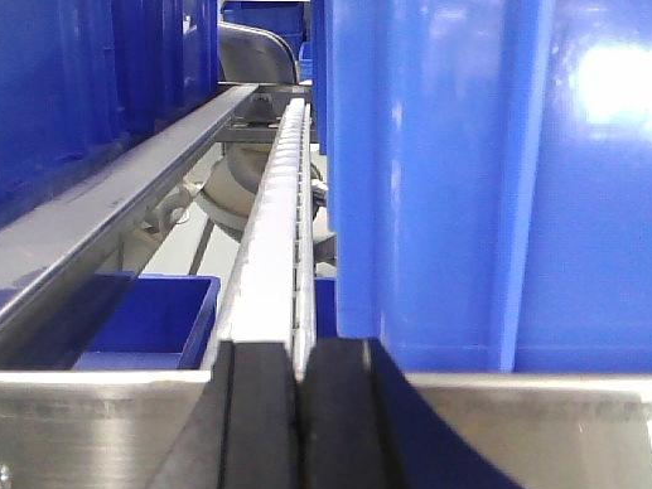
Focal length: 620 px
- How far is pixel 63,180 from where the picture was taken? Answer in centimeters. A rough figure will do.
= 40
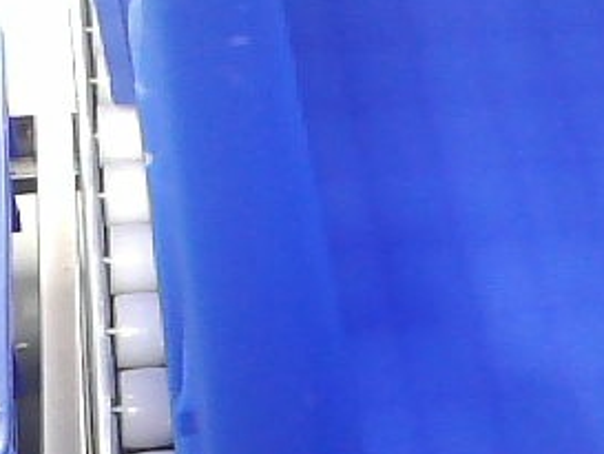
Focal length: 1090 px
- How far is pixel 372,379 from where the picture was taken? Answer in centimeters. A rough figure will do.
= 28
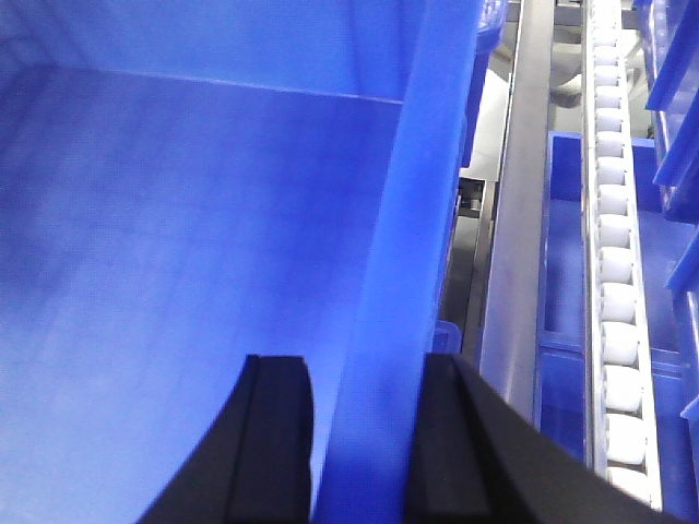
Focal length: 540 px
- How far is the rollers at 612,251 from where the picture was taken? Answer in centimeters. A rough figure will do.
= 44
